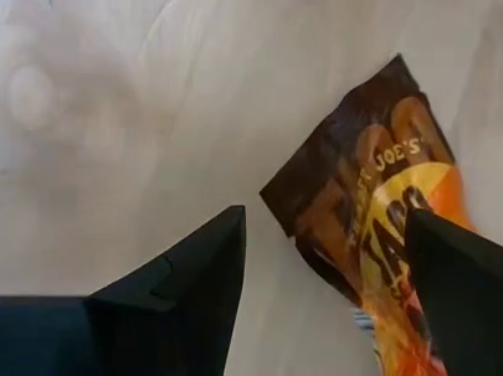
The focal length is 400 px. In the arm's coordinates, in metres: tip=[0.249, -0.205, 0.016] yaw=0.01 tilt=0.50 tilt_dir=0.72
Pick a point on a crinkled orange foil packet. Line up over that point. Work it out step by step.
Crinkled orange foil packet: at (370, 170)
Going straight down, the gripper lands at: (288, 215)
Offset right in the image ≈ 0.025 m
Offset up in the image ≈ 0.015 m
Image right, in the arm's axes = (cos(yaw), sin(yaw)) = (cos(0.01), sin(0.01)) = (1.000, 0.010)
Image up, in the arm's axes = (-sin(yaw), cos(yaw)) = (-0.010, 1.000)
Move = offset right × image right + offset up × image up = 0.025 × (1.000, 0.010) + 0.015 × (-0.010, 1.000) = (0.025, 0.015) m
Target = tip + move = (0.249, -0.205) + (0.025, 0.015) = (0.274, -0.190) m
Length of the move = √(0.025² + 0.015²) = 0.029 m
Lined up before the move (within 0.02 m)? 0.029 ≥ 0.02, so no
